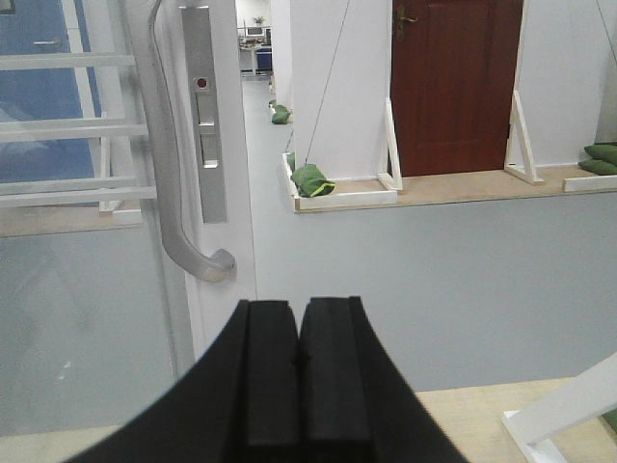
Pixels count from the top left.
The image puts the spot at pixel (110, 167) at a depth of 51 centimeters.
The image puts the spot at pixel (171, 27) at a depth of 46 centimeters.
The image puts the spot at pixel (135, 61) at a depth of 46 centimeters.
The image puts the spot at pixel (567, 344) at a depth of 163 centimeters.
